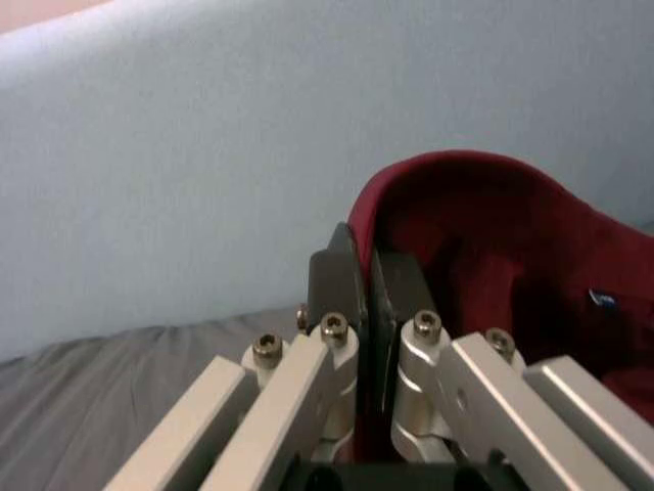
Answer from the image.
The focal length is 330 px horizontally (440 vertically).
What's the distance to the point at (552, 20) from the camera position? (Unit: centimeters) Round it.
41 cm.
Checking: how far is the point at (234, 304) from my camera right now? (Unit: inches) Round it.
23 in.
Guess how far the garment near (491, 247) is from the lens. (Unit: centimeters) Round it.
18 cm.
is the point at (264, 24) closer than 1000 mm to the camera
Yep.
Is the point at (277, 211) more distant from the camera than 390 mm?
Yep.
